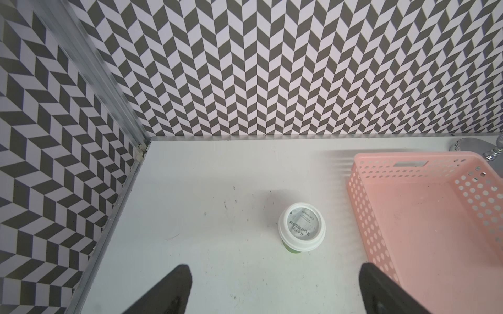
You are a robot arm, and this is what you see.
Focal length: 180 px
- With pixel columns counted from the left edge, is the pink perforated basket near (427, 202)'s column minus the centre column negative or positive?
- positive
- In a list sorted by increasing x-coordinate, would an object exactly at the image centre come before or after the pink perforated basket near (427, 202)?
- before
